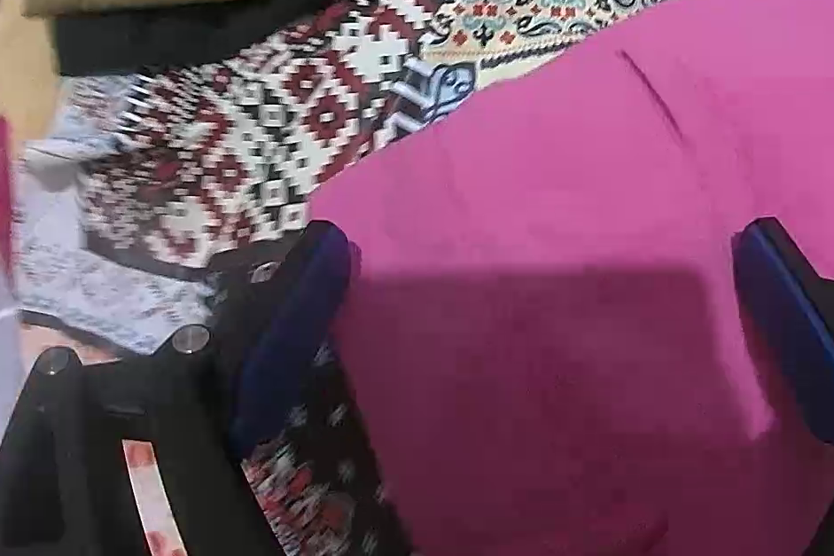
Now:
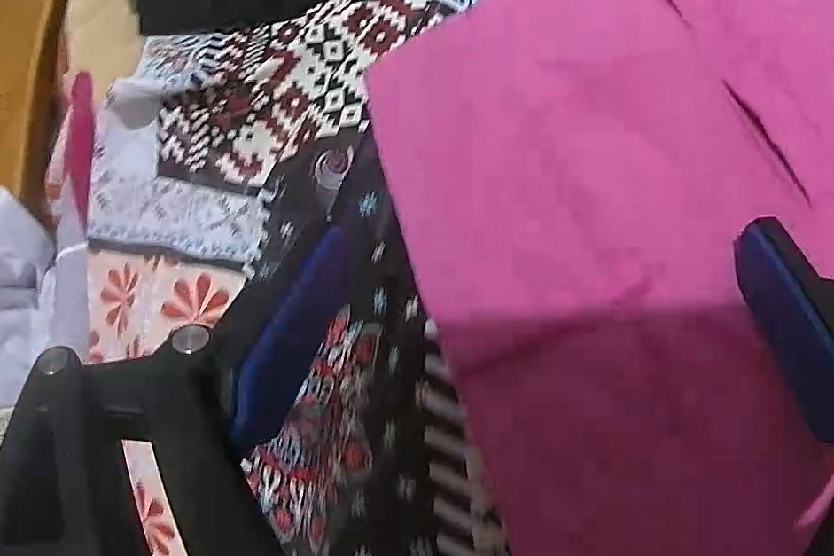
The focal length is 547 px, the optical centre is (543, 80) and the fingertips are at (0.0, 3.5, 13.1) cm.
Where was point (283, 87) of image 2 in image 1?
[215, 155]
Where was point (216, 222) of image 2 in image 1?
[150, 309]
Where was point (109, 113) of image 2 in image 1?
[26, 177]
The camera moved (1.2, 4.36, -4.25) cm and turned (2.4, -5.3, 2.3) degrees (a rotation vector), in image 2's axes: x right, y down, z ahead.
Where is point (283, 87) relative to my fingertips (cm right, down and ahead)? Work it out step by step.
In image 1: (215, 155)
Lens distortion: too large to triangulate
Depth by eye ≈ 26.3 cm
Right of the camera ≈ -13.6 cm
Down from the camera ≈ 0.4 cm
Offset = (right, down, depth) - fingertips = (-13.6, 0.4, 26.3) - (0.0, 3.5, 13.1) = (-13.6, -3.1, 13.2) cm
Is that point where the fingertips would close? no
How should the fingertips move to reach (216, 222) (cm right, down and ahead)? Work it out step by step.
In image 1: (150, 309)
Lens distortion: too large to triangulate
Depth by eye ≈ 23.1 cm
Right of the camera ≈ -16.3 cm
Down from the camera ≈ 7.1 cm
Offset = (right, down, depth) - fingertips = (-16.3, 7.1, 23.1) - (0.0, 3.5, 13.1) = (-16.3, 3.6, 10.0) cm
Is that point where the fingertips would close? no
